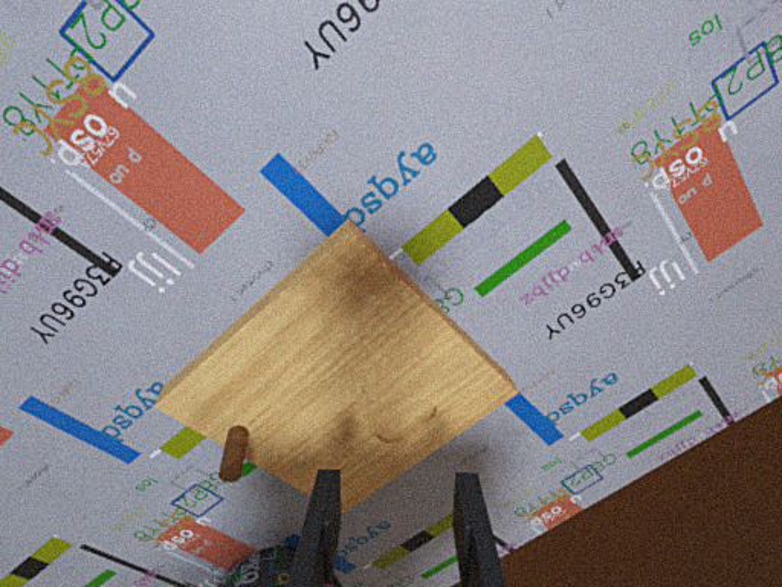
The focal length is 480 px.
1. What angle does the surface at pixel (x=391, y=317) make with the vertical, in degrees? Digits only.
90
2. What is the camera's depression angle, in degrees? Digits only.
59
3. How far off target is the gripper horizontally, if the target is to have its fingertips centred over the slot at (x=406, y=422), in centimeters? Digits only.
5
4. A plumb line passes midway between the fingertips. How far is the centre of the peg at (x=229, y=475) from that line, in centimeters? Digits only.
8
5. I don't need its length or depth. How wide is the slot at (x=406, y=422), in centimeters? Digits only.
2
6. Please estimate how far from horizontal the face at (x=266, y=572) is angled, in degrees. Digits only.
66
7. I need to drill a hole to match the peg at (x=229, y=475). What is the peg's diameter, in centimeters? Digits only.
1
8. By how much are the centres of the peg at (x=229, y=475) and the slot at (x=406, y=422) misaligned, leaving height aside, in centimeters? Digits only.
8
